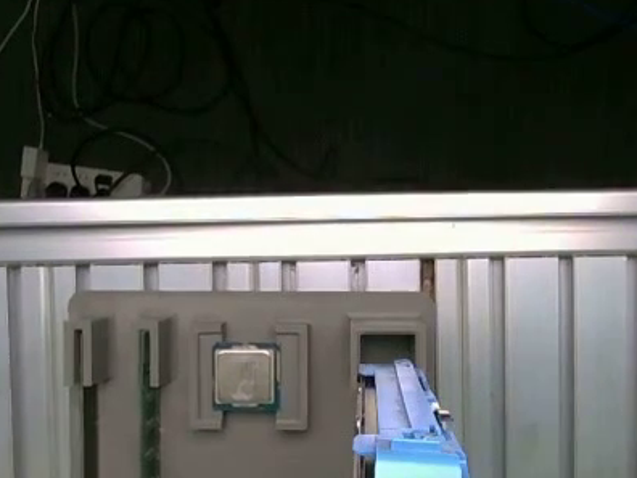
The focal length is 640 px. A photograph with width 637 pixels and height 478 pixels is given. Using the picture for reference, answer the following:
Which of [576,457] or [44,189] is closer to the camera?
[576,457]

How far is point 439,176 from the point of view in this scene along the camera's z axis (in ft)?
3.902

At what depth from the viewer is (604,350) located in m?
0.354

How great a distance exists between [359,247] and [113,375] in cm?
15.7

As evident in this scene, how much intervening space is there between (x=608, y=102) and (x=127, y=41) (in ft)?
3.005

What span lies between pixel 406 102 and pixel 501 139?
0.191m

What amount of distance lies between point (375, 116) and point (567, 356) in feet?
2.940

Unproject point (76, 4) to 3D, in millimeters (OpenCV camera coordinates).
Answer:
(-457, -445, 1258)

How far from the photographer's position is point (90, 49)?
1.254 metres

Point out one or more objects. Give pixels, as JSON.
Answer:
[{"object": "disk", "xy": [404, 430]}]

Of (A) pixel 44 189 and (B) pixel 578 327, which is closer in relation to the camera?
(B) pixel 578 327

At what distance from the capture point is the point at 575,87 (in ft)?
3.852

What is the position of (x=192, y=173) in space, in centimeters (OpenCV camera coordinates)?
(-23.6, -12.3, 122.7)

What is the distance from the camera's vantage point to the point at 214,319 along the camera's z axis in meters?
0.359

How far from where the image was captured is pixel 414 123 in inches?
47.05

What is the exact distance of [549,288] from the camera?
357mm

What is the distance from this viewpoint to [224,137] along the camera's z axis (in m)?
1.224
